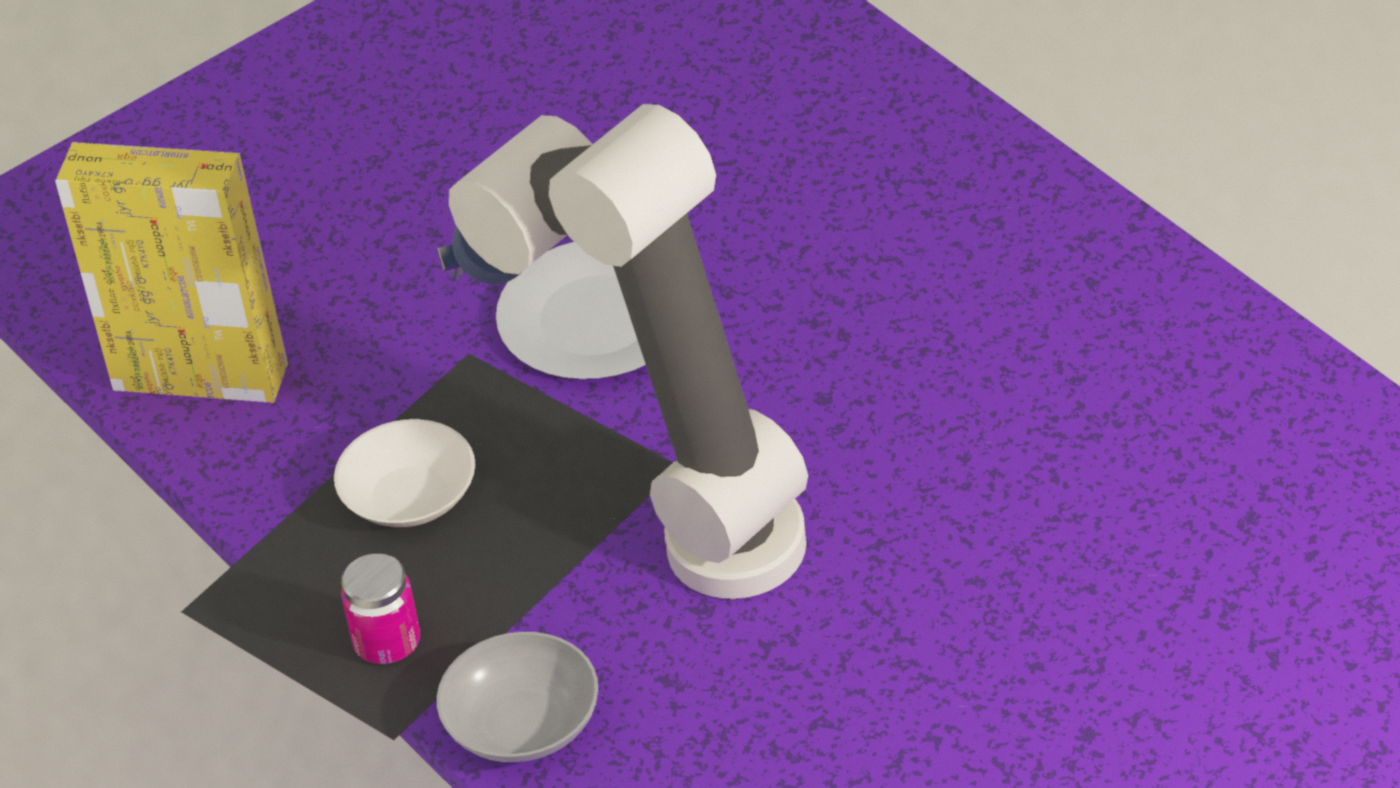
Q: Quick one: depth of the surface at (572, 654)? Round it. Reply in plain English.
A: The camera is 12 ft from the surface at (572, 654).
Q: Which one is closer to the lens, the surface at (53, 14) or the plate at (569, 317), in this image? Reply in plain English.
A: The plate at (569, 317) is closer.
Q: distance camera the bowl at (404, 472)
Round it. Reply in plain English.
A: 13 ft or so.
Q: Of the surface at (700, 274) and the surface at (1250, 190), which one is farther from the camera? Reply in plain English.
A: Farther: the surface at (1250, 190)
Q: Say the depth of the jar at (379, 608). Round it. Reply in plain English.
A: I'd estimate 12 ft.
Q: Distance of the box at (173, 270) from the lens? Round it. Reply in plain English.
A: Roughly 13 ft.
